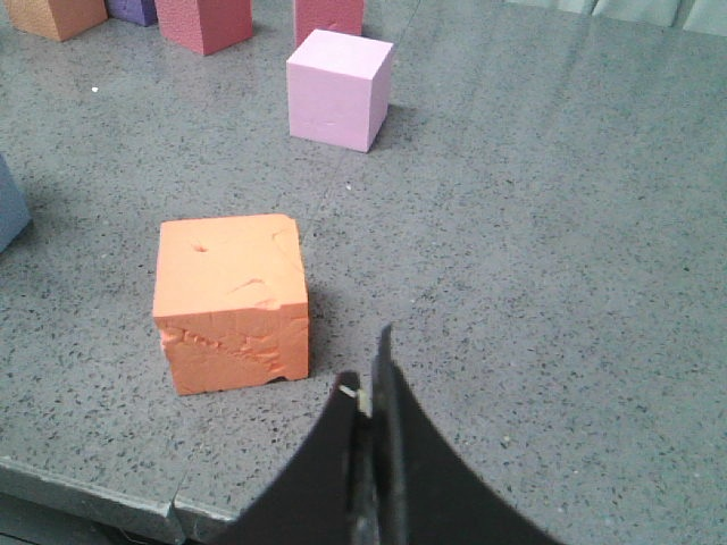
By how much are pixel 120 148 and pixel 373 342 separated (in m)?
0.25

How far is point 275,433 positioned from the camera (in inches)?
10.17

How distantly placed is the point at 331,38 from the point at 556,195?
202 mm

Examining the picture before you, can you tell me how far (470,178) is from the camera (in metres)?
0.41

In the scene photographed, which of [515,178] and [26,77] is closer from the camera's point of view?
[515,178]

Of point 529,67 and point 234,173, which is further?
point 529,67

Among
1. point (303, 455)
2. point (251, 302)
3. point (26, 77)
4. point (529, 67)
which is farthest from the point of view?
point (529, 67)

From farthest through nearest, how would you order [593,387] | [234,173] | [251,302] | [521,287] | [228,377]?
[234,173]
[521,287]
[593,387]
[228,377]
[251,302]

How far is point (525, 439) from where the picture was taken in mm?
264

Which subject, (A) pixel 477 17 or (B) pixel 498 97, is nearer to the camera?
(B) pixel 498 97

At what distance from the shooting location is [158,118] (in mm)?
439

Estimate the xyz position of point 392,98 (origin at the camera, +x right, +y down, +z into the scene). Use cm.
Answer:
(2.8, -14.0, 48.6)

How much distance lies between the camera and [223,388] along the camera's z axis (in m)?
0.27

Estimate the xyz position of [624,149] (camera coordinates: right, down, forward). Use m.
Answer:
(0.212, -0.088, 0.452)

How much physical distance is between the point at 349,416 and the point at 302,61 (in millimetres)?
343

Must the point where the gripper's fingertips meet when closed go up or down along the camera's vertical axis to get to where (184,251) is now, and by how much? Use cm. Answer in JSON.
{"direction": "up", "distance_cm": 3.5}

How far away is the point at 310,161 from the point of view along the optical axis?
0.41 metres

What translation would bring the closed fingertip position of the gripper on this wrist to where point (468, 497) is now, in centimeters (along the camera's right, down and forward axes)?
(1.1, -0.2, -4.6)

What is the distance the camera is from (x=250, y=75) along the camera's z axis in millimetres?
499

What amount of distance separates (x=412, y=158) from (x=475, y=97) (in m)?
0.12

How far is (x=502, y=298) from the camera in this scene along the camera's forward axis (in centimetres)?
32.7

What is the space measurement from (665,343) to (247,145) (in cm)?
30.6

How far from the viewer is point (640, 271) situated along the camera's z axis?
351 millimetres

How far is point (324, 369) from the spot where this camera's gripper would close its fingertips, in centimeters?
17.1

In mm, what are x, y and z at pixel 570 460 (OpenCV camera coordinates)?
(97, 92, 258)

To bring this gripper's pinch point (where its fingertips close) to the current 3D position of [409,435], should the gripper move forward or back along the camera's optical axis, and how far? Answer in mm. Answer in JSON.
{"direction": "back", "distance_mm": 31}

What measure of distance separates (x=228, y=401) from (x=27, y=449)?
3.41 inches
